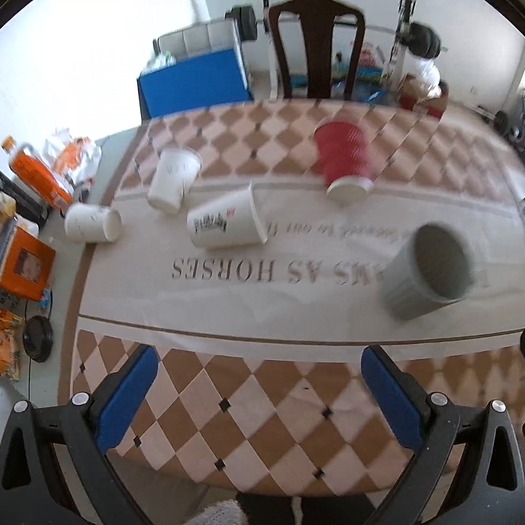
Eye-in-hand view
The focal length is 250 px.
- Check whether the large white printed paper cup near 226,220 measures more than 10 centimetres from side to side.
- no
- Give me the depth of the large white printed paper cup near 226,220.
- 28.6 centimetres
